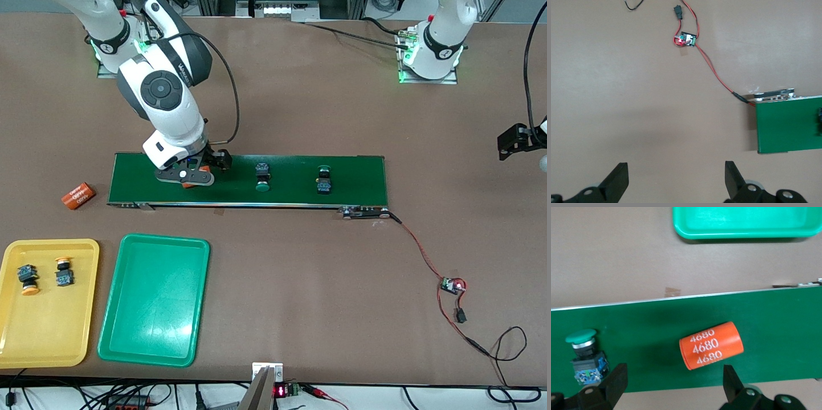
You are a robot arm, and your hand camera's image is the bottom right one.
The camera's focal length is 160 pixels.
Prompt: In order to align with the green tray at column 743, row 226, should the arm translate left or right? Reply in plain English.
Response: With respect to the fingers, the green tray at column 743, row 226 is located on the right.

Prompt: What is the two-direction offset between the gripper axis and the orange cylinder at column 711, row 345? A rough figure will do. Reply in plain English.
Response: For a straight-on approach to the orange cylinder at column 711, row 345, shift the end effector 44mm right and 3mm up.

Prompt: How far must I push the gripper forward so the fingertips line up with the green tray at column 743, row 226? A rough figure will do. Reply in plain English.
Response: Only counting the approach direction, the green tray at column 743, row 226 is forward of the fingertip plane by 148mm.

